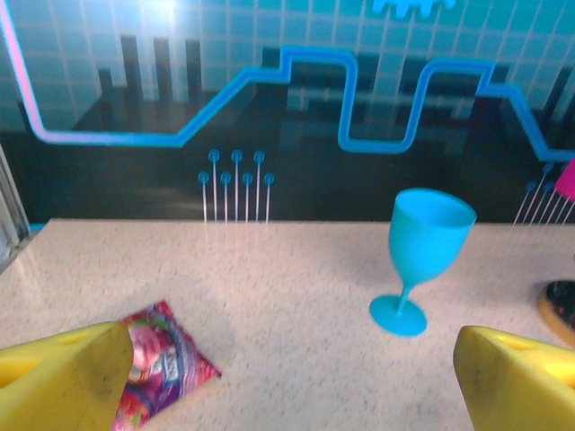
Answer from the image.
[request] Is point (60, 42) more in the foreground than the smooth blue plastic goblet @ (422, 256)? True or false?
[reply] False.
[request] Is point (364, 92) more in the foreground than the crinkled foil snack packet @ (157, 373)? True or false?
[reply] False.
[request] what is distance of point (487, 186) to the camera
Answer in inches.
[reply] About 25.9 inches from the camera.
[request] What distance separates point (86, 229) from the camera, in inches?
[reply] 22.9 inches or so.
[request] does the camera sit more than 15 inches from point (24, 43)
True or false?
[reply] True.
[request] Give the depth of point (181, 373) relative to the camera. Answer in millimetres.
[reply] The depth is 339 millimetres.
